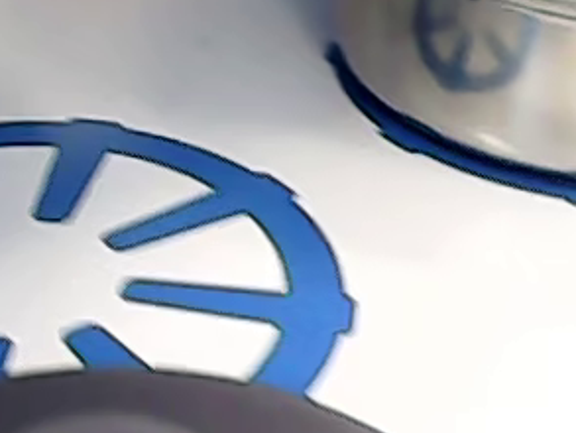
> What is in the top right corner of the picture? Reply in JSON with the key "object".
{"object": "shiny, rounded silver object, possibly a pot"}
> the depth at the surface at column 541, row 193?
10.4 inches
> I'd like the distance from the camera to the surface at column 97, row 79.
11.6 inches
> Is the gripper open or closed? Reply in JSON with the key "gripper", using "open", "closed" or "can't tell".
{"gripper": "can't tell"}
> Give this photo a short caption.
Blue spoked ring on a white surface
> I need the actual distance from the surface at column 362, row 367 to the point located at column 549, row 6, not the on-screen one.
3.2 inches
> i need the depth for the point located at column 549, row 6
9.7 inches
